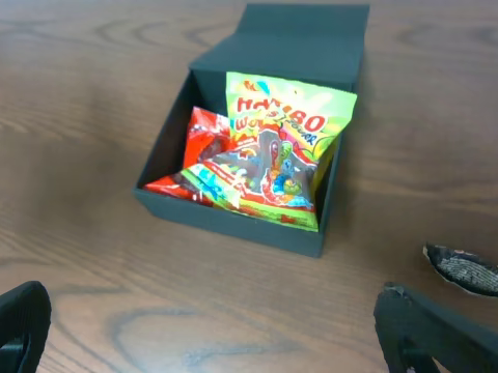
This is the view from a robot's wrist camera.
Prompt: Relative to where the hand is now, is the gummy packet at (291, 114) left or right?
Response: right

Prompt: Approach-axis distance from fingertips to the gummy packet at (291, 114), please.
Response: 273 millimetres

